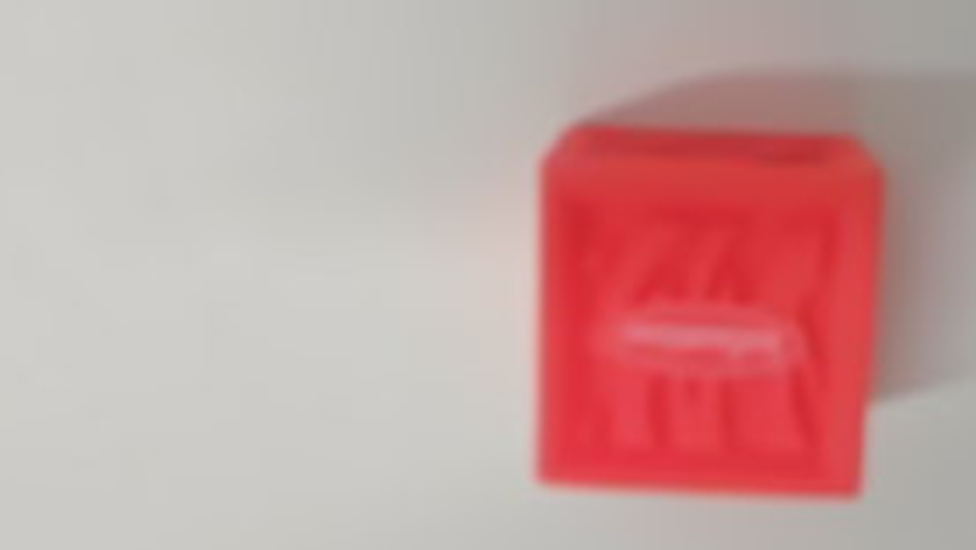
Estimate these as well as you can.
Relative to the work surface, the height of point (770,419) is 5.2cm.
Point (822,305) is 5.2cm above the work surface.
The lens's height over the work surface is 33.0cm.
